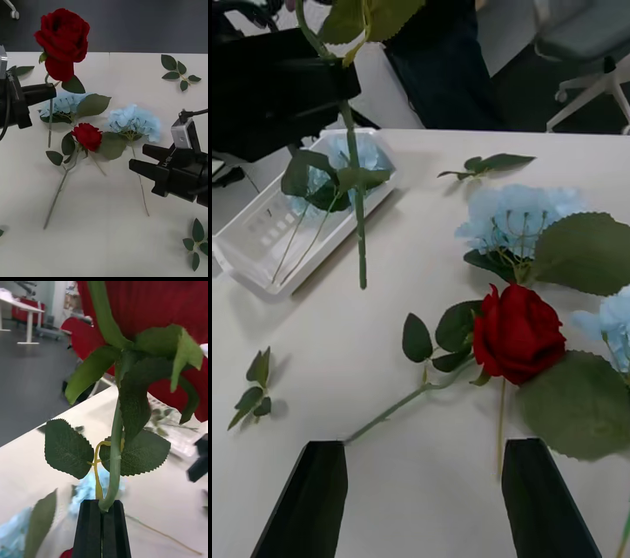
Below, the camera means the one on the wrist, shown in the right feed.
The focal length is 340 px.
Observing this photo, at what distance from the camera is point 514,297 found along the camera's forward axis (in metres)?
0.292

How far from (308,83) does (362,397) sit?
12.87 inches

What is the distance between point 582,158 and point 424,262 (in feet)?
0.870

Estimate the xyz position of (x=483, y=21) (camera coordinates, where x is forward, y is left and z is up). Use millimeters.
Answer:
(2389, -471, 1827)

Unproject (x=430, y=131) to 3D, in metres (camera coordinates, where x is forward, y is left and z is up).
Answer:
(0.795, -0.032, 0.347)

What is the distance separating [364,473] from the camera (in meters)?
0.343

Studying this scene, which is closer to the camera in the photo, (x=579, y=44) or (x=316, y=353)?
(x=316, y=353)

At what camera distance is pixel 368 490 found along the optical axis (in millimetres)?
330

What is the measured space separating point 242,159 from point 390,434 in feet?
0.947

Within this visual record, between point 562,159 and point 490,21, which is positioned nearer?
point 562,159

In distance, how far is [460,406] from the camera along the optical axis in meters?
0.337

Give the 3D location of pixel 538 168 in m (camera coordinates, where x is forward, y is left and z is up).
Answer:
(0.511, -0.184, 0.169)

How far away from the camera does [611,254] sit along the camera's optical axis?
0.948 ft

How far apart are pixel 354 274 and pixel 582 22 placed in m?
1.637

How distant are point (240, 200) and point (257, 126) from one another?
6.798ft

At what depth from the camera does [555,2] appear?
1.442 metres

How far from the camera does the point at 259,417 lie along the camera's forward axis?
1.557ft

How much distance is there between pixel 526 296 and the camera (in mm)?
292

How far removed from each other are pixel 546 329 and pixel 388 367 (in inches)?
8.03

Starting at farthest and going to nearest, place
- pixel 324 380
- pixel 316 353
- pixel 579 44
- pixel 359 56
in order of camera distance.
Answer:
pixel 359 56 > pixel 579 44 > pixel 316 353 > pixel 324 380

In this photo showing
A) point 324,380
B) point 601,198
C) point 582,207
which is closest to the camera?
point 582,207

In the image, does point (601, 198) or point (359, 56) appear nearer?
point (601, 198)

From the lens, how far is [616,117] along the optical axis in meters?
1.643
